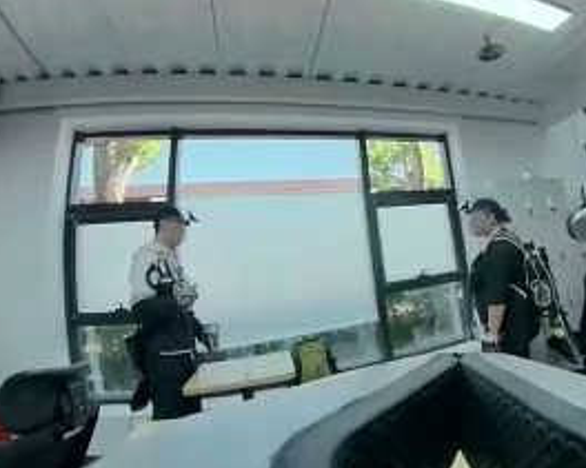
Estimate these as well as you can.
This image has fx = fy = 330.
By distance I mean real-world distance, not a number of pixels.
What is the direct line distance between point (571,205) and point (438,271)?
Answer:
6.1 ft
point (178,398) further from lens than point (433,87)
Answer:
No
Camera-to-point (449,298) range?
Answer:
10.2 ft
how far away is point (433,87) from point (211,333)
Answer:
9.3 ft
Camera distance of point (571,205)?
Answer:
9.6 ft
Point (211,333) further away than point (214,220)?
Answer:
No
